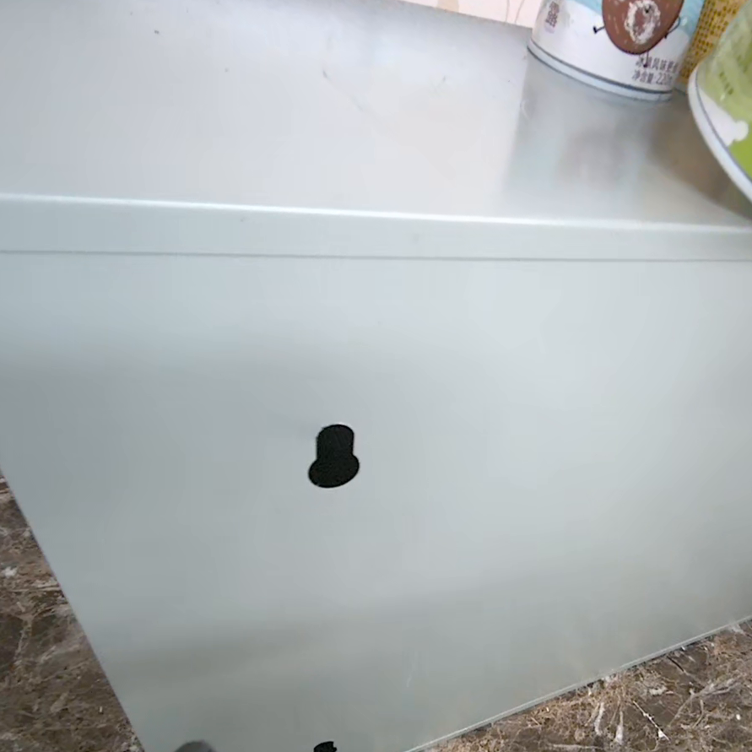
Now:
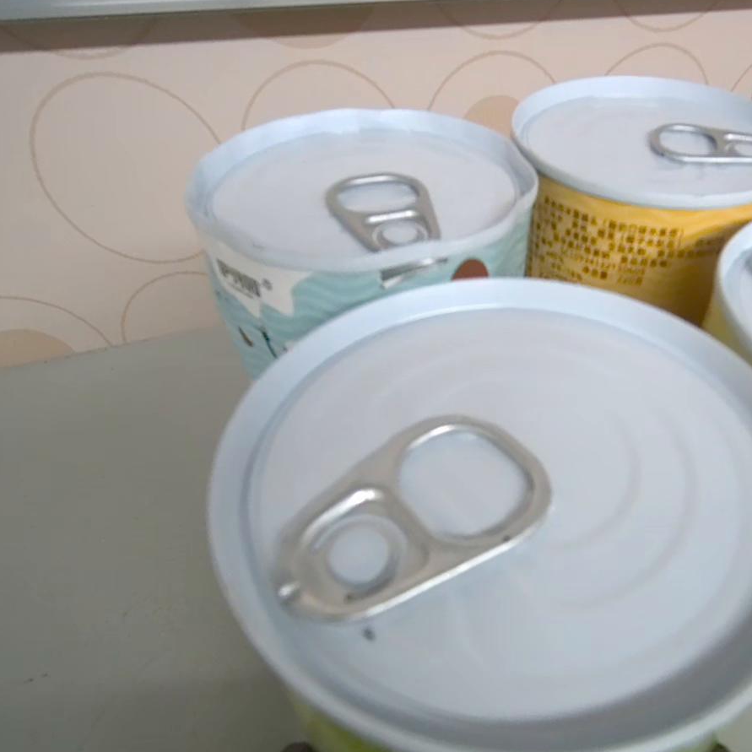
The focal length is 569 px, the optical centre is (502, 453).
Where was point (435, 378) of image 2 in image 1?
out of view
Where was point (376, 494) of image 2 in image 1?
out of view
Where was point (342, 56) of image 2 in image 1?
out of view
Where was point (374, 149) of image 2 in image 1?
out of view
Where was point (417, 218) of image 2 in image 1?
out of view
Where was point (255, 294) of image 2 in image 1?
out of view
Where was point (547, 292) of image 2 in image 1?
out of view
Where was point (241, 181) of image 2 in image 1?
out of view
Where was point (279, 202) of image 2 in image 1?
out of view
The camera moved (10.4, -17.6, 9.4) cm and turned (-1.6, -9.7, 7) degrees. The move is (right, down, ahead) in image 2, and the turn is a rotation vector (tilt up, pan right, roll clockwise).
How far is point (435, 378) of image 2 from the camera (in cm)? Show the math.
Same point in image 1: out of view, so can't triangulate
Depth ≈ 8.4 cm
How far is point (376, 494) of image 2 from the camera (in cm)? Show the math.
Same point in image 1: out of view, so can't triangulate
Depth ≈ 6.9 cm
